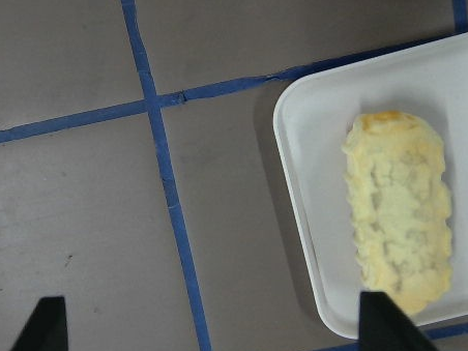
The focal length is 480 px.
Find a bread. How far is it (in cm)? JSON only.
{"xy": [398, 198], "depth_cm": 33.7}
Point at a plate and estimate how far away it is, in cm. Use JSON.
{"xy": [446, 81], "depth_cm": 36.1}
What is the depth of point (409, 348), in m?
0.113
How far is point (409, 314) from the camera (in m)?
0.357
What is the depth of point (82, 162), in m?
0.381
